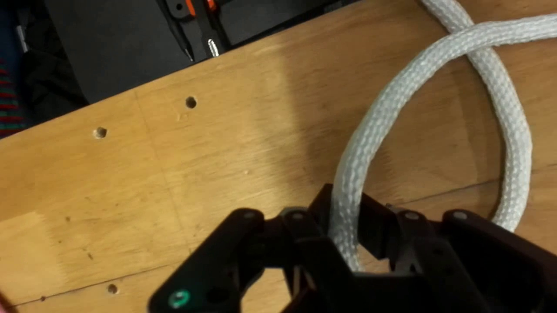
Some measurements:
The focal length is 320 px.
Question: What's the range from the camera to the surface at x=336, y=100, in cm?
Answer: 22.6 cm

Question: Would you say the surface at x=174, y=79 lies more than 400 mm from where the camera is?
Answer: nope

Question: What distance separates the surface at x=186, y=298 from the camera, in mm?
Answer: 84 mm

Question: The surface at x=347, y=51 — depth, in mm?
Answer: 220 mm

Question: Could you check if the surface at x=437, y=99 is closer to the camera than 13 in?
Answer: yep

